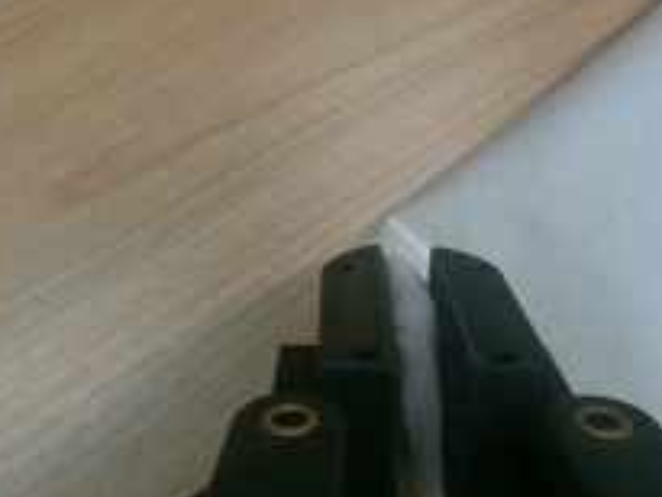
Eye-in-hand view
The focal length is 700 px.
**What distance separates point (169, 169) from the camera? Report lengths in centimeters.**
approx. 13.7 cm

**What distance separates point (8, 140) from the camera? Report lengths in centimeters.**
approx. 13.6 cm

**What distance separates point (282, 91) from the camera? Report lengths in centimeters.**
approx. 14.8 cm

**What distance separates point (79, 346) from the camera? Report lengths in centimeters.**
approx. 12.0 cm

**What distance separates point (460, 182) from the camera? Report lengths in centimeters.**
approx. 13.0 cm

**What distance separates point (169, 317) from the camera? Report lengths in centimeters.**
approx. 12.4 cm

